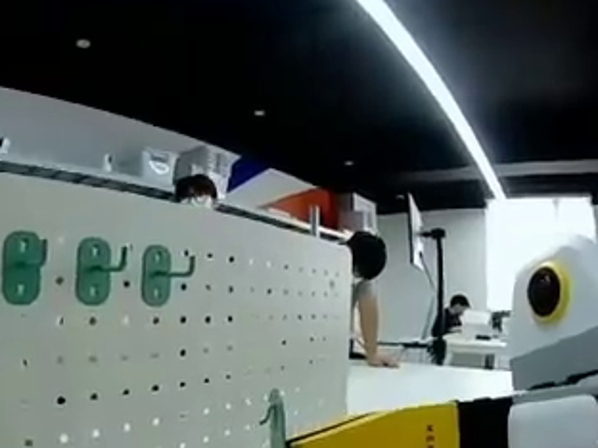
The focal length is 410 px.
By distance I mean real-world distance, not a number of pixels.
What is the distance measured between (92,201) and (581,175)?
600.1 centimetres

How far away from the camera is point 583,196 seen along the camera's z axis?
4831 millimetres

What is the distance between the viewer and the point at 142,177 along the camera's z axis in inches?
100.54

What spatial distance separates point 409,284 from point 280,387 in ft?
17.12

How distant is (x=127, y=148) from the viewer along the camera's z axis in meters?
3.04

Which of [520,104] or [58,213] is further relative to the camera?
[520,104]

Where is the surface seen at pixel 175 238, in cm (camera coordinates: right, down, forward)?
(-9.4, 0.9, 30.1)

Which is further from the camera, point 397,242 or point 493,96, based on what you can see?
point 397,242

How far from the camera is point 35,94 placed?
7.944 feet

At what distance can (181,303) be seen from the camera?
29.7 cm

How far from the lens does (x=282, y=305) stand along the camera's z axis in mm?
400

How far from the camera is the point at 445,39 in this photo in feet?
8.99

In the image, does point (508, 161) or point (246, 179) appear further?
point (508, 161)

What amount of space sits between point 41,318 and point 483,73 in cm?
365.8

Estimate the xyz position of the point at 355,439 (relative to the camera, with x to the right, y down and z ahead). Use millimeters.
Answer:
(17, 58, 99)

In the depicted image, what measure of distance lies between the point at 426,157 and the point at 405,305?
1.99 metres

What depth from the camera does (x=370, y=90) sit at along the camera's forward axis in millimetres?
3361

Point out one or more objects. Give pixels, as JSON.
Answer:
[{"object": "person", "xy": [367, 295]}]
